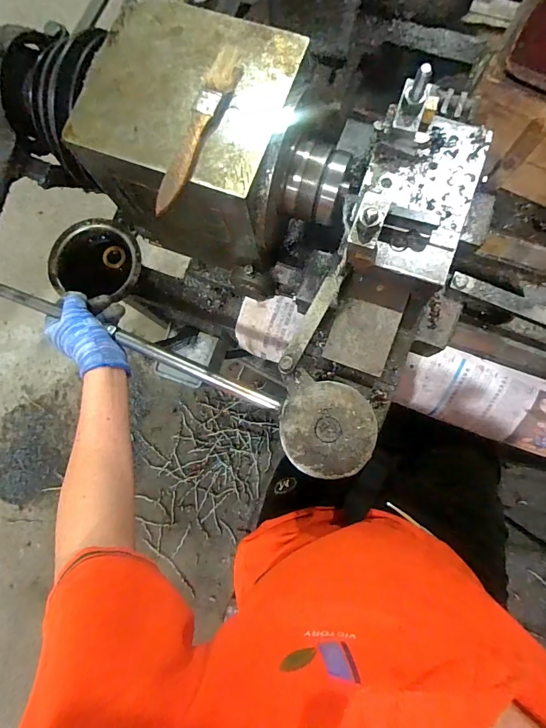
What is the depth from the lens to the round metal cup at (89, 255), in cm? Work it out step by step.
Opposite edges: (47, 260), (141, 260)
True size across the view ≈ 14.4 cm
Size in pixels = 141 − 47 = 94 px
Focal length ≈ 400 px
Depth = focal length × true size ÷ size in pixels = 400 × 14.4 ÷ 94 = 61.3 cm
